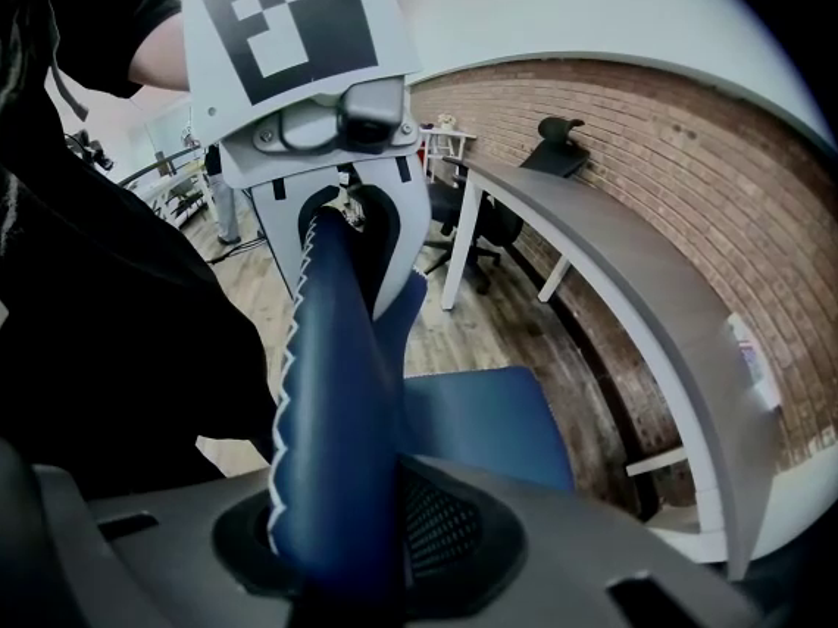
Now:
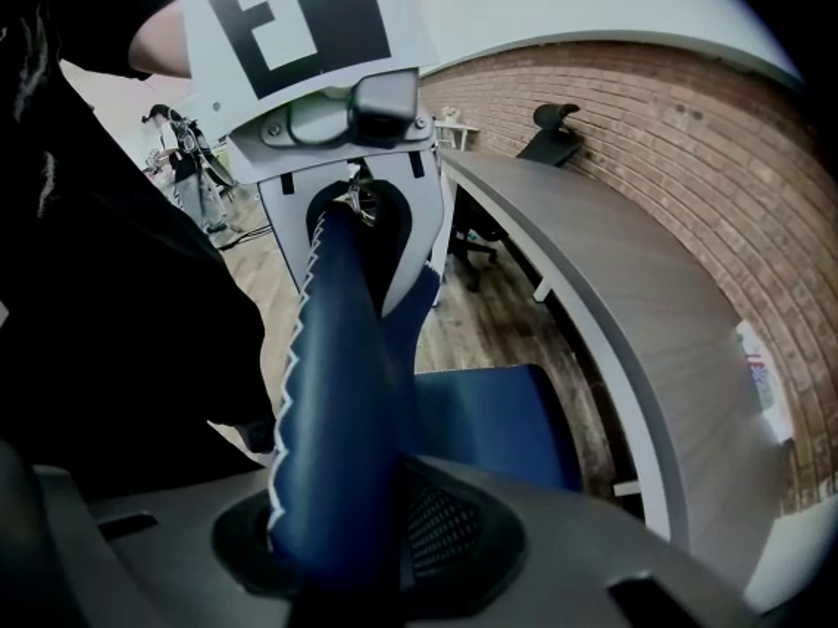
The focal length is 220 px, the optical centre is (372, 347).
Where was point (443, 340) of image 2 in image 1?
[462, 342]
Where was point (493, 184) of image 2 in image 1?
[538, 200]
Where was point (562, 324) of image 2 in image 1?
[567, 322]
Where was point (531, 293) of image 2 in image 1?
[535, 294]
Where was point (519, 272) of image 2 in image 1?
[522, 275]
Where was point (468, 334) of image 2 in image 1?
[484, 336]
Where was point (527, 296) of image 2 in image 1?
[532, 297]
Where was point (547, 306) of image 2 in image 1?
[552, 306]
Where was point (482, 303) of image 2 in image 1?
[493, 305]
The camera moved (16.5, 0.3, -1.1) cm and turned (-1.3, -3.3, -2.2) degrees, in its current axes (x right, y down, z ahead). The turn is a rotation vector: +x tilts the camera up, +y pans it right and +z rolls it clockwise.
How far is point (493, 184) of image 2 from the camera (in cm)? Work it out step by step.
Same point in image 1: (538, 200)
Lens distortion: too large to triangulate
Depth ≈ 35.6 cm
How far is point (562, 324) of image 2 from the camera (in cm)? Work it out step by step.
Same point in image 1: (567, 322)
Lens distortion: too large to triangulate
Depth ≈ 97.9 cm
